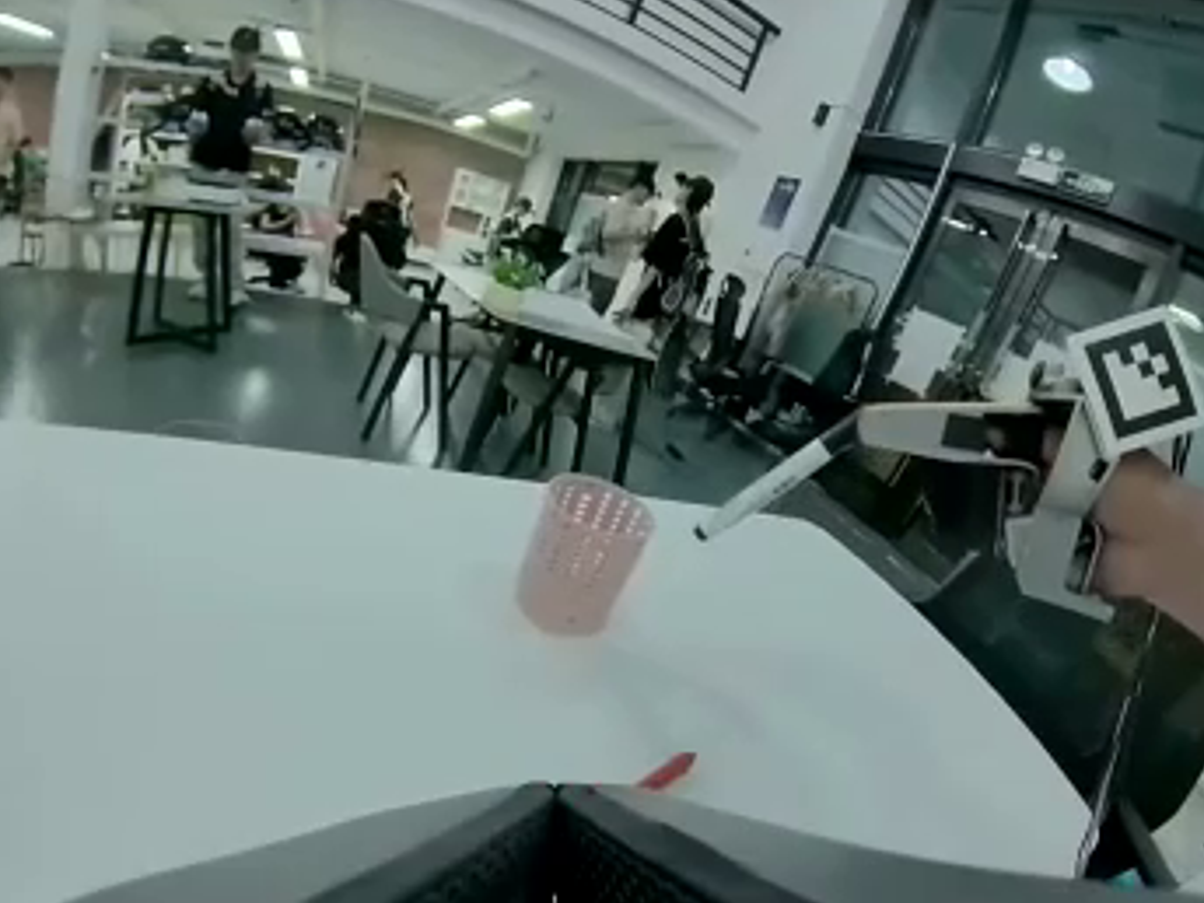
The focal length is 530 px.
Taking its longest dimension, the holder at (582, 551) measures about 130 millimeters.
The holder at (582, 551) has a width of 83 millimeters.
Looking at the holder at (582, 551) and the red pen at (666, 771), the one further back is the holder.
